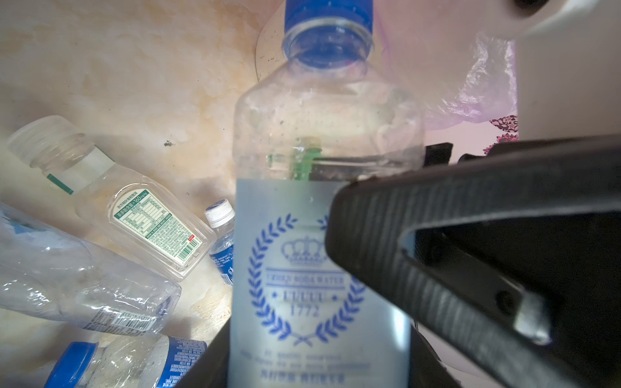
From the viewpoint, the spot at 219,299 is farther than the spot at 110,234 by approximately 104 millimeters.
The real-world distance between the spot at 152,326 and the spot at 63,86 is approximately 223 millimeters.
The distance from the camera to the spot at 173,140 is 262 millimeters.
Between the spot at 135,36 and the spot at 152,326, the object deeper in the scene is the spot at 135,36.
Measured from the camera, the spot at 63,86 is 201 millimeters away.
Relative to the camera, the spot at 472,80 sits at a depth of 186 millimeters.
